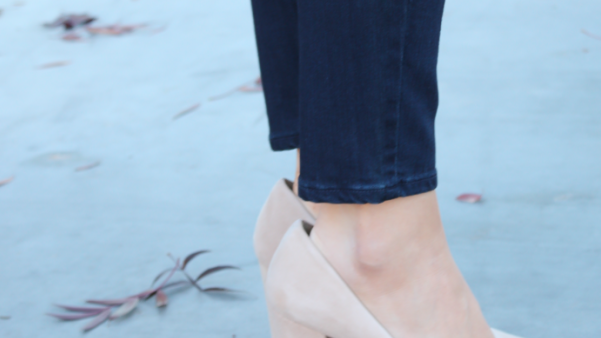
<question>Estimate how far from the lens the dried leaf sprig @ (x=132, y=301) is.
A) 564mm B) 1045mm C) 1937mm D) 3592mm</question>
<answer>B)</answer>
